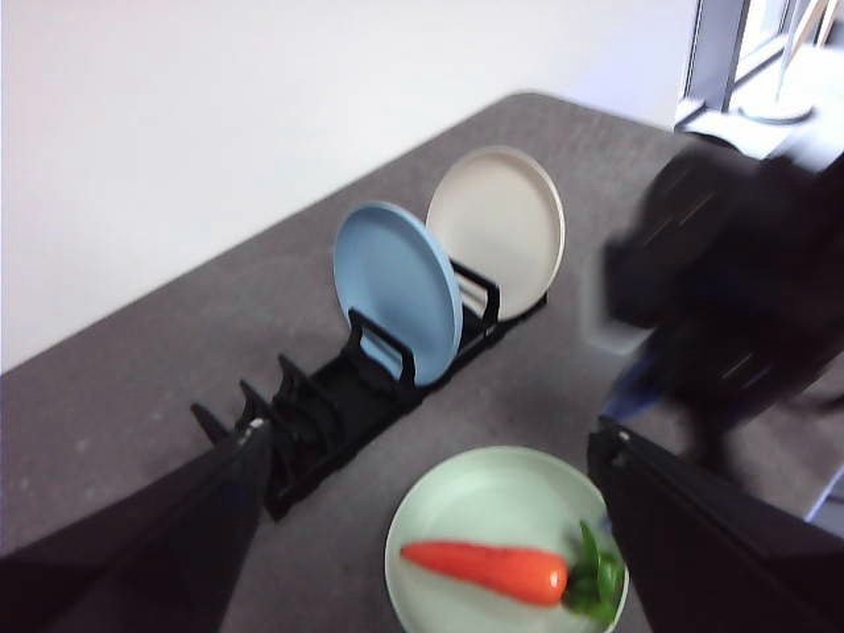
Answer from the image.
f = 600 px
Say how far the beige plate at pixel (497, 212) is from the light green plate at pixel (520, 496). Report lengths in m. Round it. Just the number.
0.33
